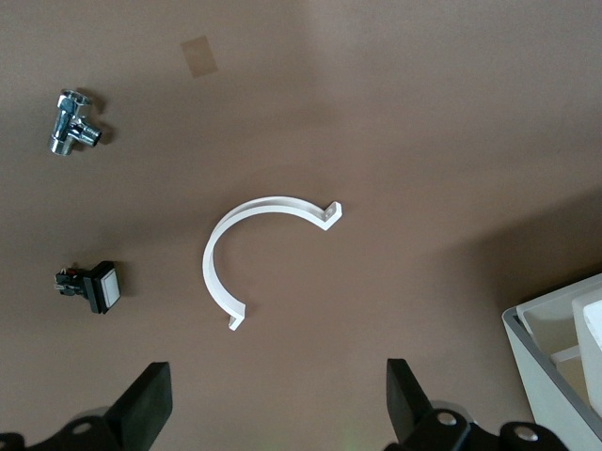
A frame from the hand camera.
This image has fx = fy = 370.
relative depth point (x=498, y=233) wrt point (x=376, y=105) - 7 cm
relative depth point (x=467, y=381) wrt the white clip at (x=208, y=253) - 14 cm
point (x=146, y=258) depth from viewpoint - 41 cm
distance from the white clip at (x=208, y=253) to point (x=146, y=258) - 7 cm
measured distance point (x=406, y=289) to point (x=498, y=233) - 12 cm
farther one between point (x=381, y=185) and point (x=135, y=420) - point (x=381, y=185)
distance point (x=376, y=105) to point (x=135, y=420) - 32 cm
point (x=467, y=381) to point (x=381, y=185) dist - 35 cm
